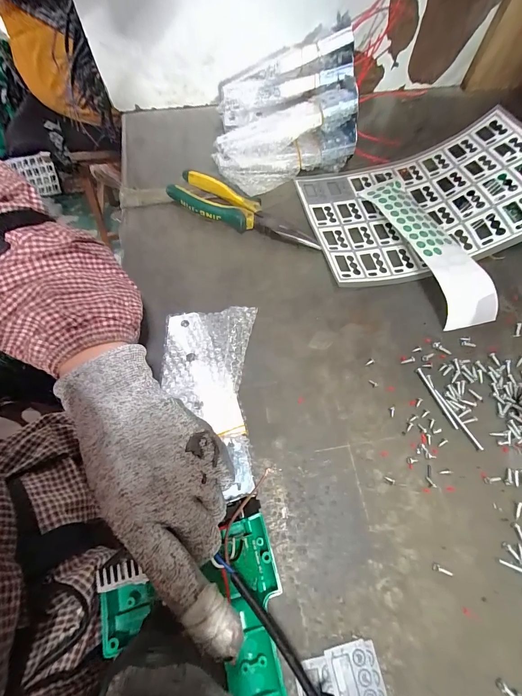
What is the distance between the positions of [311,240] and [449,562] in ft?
1.061

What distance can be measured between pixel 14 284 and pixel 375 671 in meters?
0.368

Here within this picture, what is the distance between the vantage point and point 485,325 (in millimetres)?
327

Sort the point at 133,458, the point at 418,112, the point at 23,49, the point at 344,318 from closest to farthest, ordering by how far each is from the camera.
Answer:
the point at 133,458 < the point at 344,318 < the point at 418,112 < the point at 23,49

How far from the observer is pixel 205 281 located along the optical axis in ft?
1.125

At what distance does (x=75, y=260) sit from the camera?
25.3cm

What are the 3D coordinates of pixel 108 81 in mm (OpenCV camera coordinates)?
(-212, -371, 437)

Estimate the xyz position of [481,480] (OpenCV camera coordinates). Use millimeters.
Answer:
(187, 112, 267)

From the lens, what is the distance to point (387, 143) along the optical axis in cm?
43.0

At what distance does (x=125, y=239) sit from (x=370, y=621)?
43.1cm

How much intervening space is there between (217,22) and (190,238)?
1.094 feet

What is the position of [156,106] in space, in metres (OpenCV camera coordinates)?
(-0.155, -0.361, 0.469)

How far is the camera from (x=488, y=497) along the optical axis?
26.2 cm

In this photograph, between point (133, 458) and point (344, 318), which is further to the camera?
point (344, 318)

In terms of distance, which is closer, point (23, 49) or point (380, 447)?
point (380, 447)

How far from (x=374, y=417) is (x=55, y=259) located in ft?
0.978

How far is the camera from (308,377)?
0.302 metres

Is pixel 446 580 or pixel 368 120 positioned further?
pixel 368 120

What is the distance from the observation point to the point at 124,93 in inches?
17.80

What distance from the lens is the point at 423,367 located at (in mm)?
307

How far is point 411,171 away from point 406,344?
0.248 meters

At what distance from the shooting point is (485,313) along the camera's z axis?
0.325 m

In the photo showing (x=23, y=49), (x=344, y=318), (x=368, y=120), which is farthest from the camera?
(x=23, y=49)
